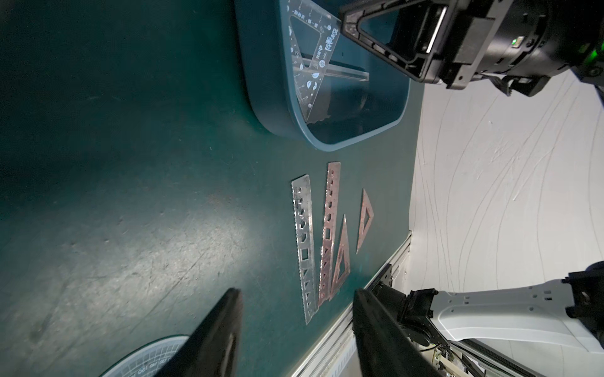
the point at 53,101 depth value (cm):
10.4
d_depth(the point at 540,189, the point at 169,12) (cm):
38.1
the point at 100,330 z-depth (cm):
13.1
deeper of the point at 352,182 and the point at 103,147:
point at 352,182
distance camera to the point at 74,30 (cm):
10.5
